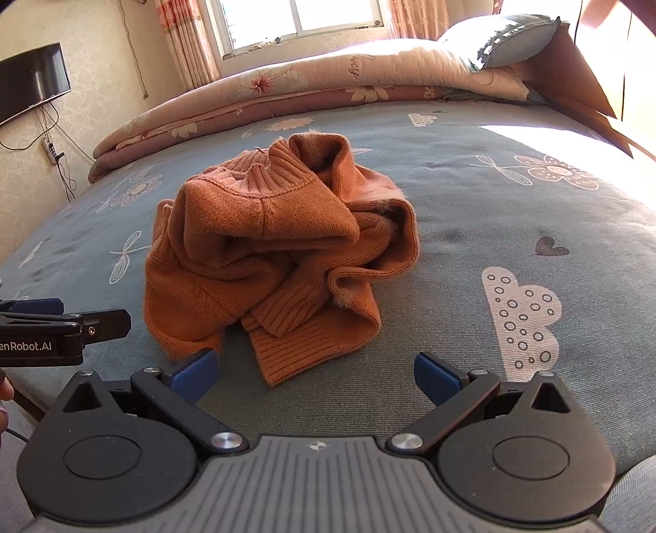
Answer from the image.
What's the z-distance of the surface at 119,128 from the camera? Answer: The camera is 1.119 m from the surface at 119,128.
Is it more than 0.3 m from the camera to the surface at 95,316? Return a boolean. Answer: false
Depth estimate for the surface at 135,137, please. Answer: Depth: 1.107 m.
Which is closer to the camera if you compare the surface at 271,135 and the surface at 103,168? Answer: The surface at 271,135, by the look of it.
Tell me how far into the scene the surface at 254,89 sits, measured from the camera. Answer: Somewhere near 0.904 m.
From the camera, how far is the surface at 351,422? Answer: Approximately 0.180 m.
